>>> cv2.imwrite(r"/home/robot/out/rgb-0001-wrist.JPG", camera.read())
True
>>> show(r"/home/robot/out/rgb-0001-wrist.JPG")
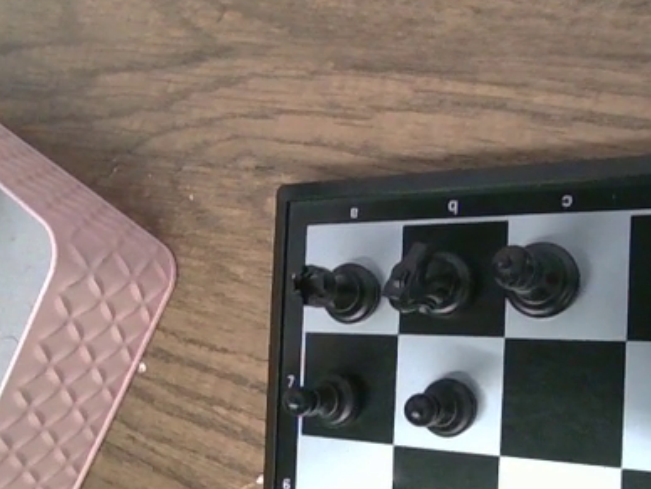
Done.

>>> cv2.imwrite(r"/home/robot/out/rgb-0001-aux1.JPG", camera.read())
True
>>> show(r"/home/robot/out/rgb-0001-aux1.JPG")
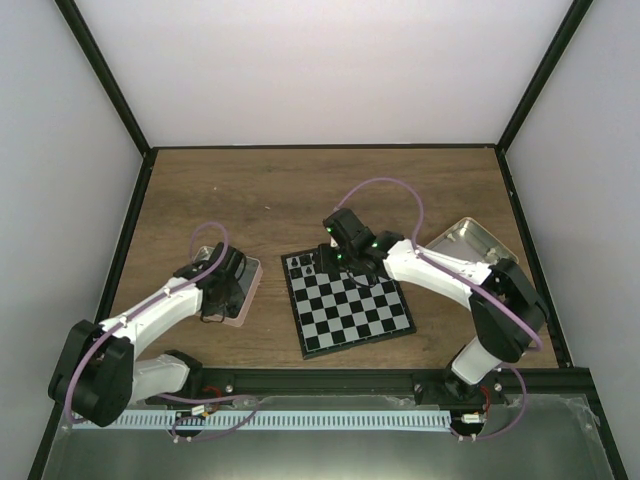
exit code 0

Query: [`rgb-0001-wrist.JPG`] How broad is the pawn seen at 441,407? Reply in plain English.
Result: About 0.014 m.
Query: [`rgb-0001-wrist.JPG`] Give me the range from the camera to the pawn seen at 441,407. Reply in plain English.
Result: Roughly 0.171 m from the viewpoint.
